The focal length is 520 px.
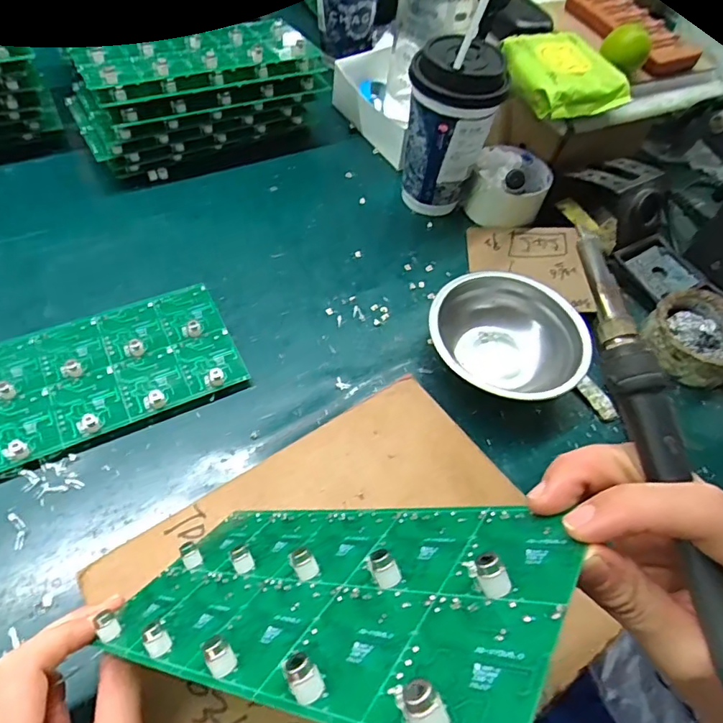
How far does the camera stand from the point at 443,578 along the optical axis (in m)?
0.188

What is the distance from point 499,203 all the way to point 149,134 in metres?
0.361

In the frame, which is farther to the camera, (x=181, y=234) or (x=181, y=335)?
(x=181, y=234)

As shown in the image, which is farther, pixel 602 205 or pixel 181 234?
pixel 602 205

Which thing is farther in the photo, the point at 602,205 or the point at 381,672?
the point at 602,205

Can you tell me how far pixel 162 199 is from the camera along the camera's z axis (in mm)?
535

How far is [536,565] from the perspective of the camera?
17.5 centimetres

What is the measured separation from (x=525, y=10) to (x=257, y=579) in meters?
0.661

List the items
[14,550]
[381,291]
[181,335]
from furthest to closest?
1. [381,291]
2. [181,335]
3. [14,550]

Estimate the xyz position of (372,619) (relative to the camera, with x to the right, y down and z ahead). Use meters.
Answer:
(0.004, 0.091, 0.183)

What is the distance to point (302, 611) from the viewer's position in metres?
0.204

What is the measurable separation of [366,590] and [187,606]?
98 mm

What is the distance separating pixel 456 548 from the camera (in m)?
0.203

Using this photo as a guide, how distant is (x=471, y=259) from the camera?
1.740 feet

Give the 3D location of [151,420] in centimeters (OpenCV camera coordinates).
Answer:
(-15.7, 4.4, 38.8)

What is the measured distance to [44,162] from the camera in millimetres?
538

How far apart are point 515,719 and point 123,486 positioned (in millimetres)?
307

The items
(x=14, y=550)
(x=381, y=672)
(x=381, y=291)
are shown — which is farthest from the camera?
(x=381, y=291)

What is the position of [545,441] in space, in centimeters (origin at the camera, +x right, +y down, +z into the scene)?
(14.8, 6.5, 41.9)

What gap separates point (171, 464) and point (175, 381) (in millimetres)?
64

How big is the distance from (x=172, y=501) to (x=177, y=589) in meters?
0.099

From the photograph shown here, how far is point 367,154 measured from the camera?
0.620 m

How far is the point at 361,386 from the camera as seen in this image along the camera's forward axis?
42.3 centimetres
